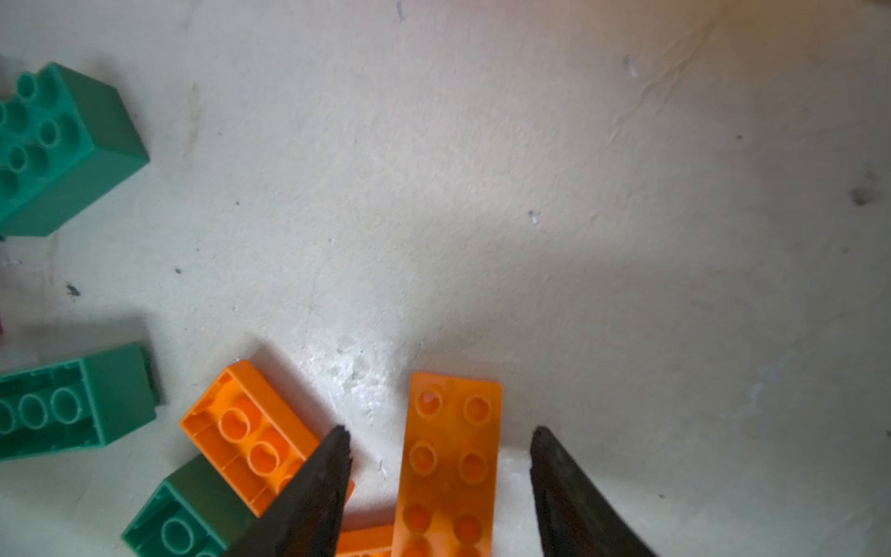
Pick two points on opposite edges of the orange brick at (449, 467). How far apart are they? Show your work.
Actual span ≈ 3.2 cm
Opposite edges: (402, 464), (496, 470)
Apparent span = sqrt((496 - 402)^2 + (470 - 464)^2) = 94 px
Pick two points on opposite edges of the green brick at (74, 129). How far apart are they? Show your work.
Actual span ≈ 5.2 cm
Opposite edges: (74, 71), (74, 215)
Apparent span = 215 - 71 = 144 px
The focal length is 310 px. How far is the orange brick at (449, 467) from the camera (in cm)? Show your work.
Depth = focal length * actual span / apparent span = 310 * 3.2 / 94 = 10.6 cm
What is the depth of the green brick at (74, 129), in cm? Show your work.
Depth = focal length * actual span / apparent span = 310 * 5.2 / 144 = 11.2 cm
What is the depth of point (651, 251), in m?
0.10
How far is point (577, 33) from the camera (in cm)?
10.2
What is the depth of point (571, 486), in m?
0.07
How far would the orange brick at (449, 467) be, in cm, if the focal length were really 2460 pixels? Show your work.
Depth = focal length * actual span / apparent span = 2460 * 3.2 / 94 = 83.7 cm
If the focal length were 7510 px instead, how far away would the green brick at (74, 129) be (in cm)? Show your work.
Depth = focal length * actual span / apparent span = 7510 * 5.2 / 144 = 271.2 cm
